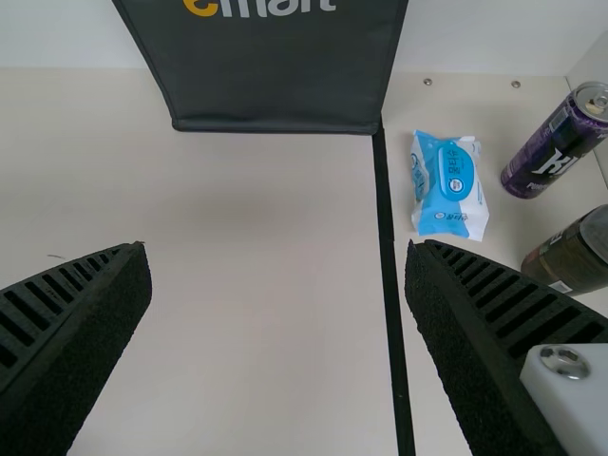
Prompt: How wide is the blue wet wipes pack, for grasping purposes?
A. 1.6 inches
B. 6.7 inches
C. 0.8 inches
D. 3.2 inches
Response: D. 3.2 inches

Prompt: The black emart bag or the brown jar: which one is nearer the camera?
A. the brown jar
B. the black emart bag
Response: A. the brown jar

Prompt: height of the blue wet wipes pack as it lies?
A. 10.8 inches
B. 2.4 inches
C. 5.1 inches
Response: B. 2.4 inches

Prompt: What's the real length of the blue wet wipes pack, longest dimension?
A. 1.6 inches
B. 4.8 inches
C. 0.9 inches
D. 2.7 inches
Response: B. 4.8 inches

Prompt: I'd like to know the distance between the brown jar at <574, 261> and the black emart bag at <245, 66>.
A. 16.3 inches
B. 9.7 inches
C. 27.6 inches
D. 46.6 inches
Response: A. 16.3 inches

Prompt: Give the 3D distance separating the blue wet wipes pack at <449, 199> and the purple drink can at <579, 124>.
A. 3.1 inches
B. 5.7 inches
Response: B. 5.7 inches

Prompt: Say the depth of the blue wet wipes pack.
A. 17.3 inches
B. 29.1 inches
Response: A. 17.3 inches

